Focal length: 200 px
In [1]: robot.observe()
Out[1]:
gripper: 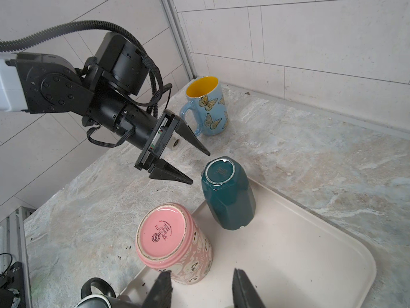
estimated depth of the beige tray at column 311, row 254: 11.6 in
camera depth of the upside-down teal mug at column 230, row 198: 11.7 in
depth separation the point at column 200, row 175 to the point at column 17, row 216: 4.4 in
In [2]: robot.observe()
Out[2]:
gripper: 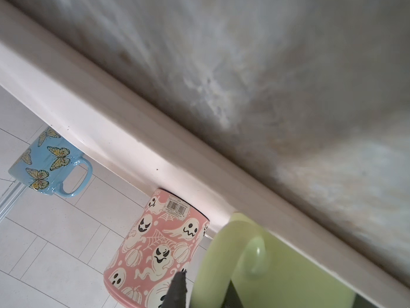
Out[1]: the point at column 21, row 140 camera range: 21.9 in
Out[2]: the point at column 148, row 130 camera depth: 2.5 in
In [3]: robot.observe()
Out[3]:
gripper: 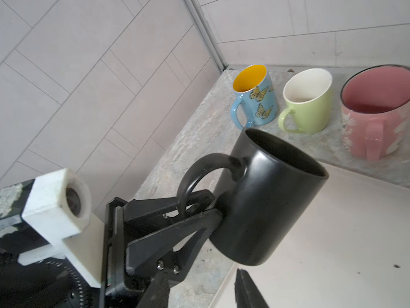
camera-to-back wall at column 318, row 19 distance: 18.9 in
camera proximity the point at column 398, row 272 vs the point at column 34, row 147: the point at column 398, row 272
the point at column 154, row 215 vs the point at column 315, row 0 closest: the point at column 154, row 215
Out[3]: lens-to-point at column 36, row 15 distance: 18.5 in
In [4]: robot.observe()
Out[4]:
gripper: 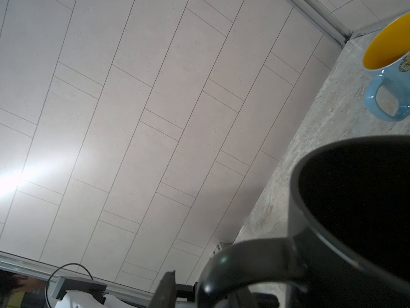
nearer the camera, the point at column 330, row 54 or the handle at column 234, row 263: the handle at column 234, row 263
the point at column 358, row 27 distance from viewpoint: 22.9 in
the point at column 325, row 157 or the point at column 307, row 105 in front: the point at column 325, row 157
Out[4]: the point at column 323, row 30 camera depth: 24.3 in
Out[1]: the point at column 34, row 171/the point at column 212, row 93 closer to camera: the point at column 212, row 93
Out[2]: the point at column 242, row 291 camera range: 3.7 in
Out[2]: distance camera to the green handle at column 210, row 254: 2.9 in
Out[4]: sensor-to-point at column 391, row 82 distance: 12.4 in
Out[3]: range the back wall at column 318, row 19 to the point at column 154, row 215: 21.6 in
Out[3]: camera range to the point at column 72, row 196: 4.9 in
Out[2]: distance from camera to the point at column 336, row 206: 2.5 in
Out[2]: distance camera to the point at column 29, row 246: 25.1 in
